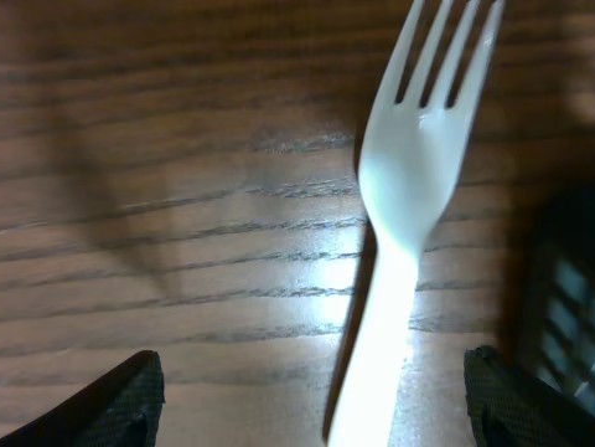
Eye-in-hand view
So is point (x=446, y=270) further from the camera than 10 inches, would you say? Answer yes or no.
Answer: No
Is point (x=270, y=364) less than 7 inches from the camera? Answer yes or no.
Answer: Yes
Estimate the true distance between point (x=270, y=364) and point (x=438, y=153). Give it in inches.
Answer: That's roughly 3.4 inches.
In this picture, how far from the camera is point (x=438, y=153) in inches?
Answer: 4.1 inches, roughly.
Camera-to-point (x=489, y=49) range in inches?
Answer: I'd estimate 3.6 inches.
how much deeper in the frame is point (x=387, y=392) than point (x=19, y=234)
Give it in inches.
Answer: Depth difference is 1.3 inches.
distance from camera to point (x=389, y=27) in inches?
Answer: It's roughly 3.5 inches from the lens.
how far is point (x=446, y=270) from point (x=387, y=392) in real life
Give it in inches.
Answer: approx 2.1 inches
